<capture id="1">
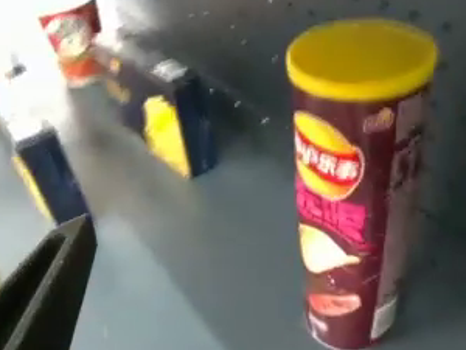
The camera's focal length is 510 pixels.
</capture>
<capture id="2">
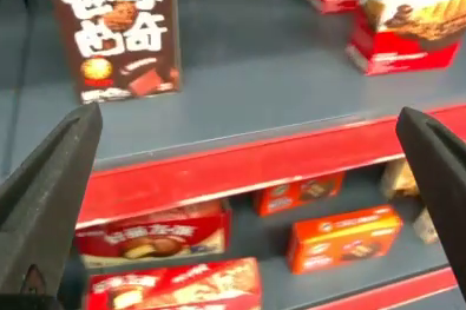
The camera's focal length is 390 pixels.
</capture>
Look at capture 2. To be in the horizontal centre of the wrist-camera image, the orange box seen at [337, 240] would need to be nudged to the left.
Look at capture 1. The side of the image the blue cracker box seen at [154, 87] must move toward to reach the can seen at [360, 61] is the right.
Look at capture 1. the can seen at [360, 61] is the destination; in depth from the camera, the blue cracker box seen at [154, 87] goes closer
